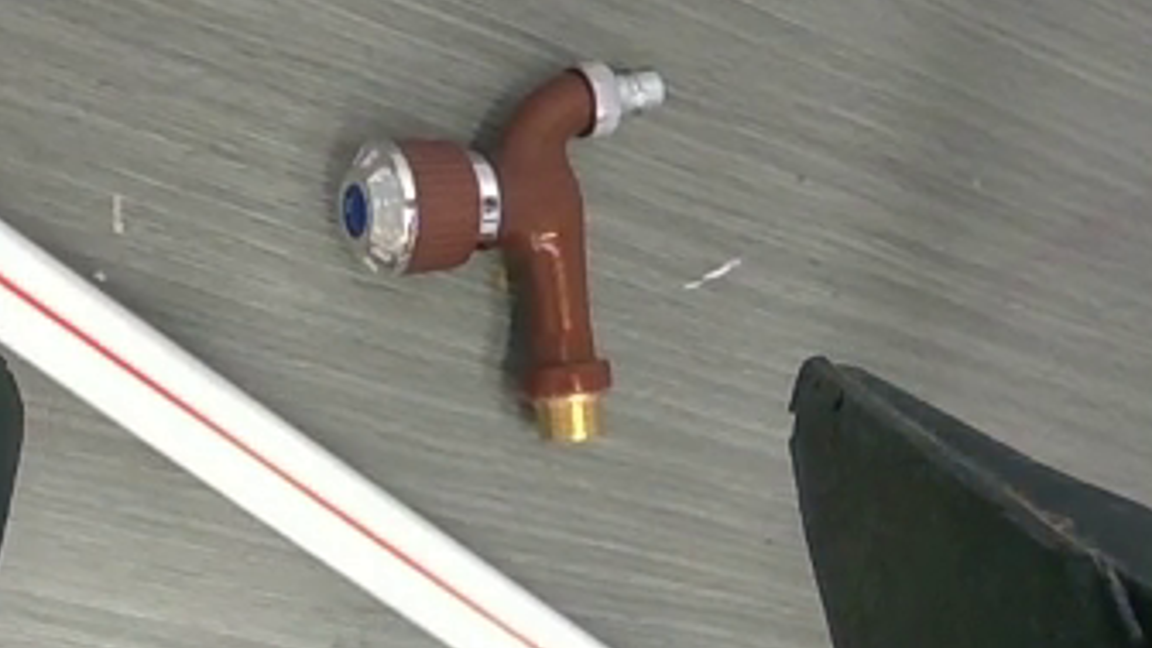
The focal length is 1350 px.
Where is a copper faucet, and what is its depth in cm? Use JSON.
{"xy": [423, 207], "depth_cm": 36.0}
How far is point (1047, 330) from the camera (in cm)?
47.4
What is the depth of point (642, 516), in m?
0.413
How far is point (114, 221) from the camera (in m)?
0.367
